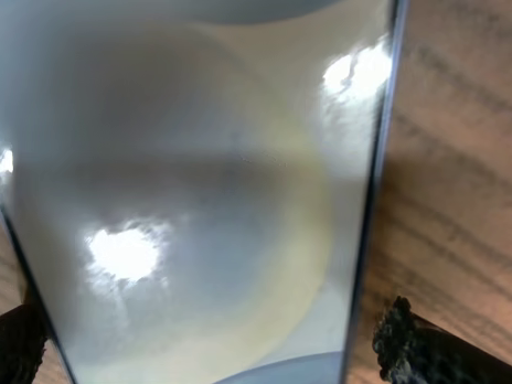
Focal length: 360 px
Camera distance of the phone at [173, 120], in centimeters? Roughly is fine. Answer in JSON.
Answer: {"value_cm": 7}
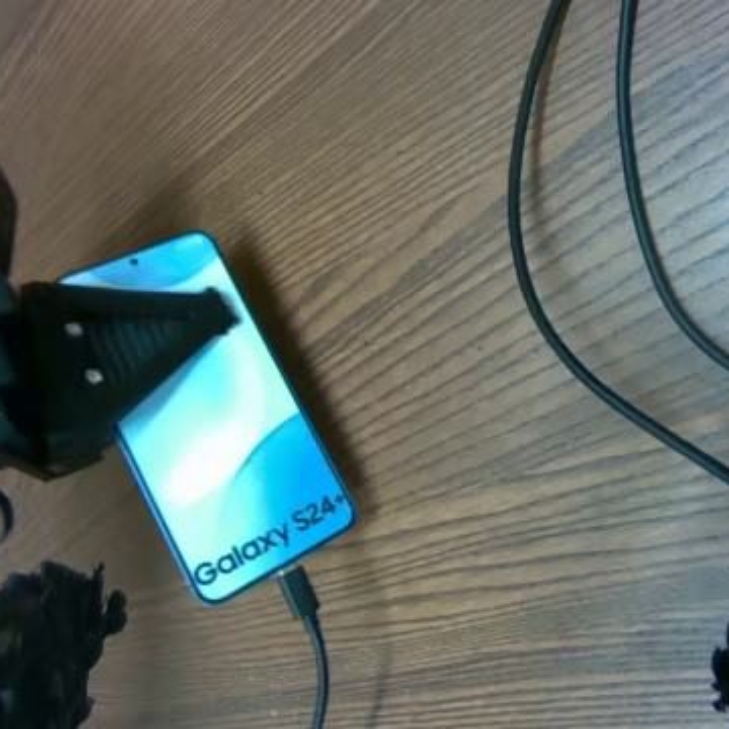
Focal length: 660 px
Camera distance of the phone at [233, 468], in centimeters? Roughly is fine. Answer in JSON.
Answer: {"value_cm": 29}
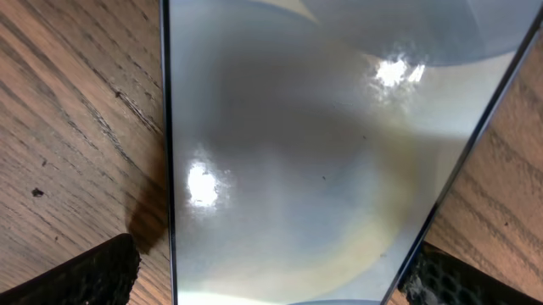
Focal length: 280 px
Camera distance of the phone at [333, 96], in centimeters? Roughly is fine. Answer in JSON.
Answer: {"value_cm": 7}
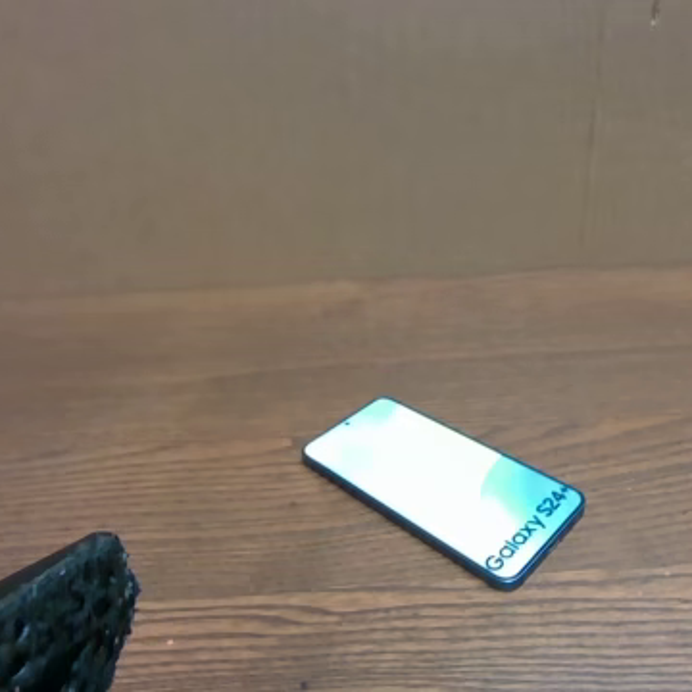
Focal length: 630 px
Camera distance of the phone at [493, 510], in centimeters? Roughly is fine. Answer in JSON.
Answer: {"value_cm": 33}
